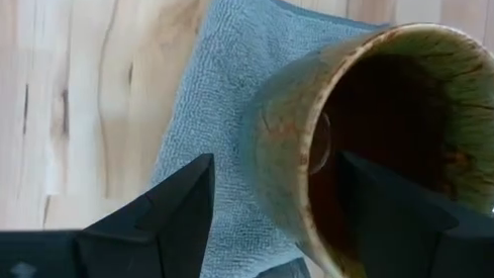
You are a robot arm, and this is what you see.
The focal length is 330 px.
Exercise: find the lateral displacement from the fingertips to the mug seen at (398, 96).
right: 6.9 cm

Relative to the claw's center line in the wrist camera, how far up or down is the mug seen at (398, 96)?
up: 0.5 cm

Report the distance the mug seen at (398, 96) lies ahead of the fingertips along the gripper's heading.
6.2 cm

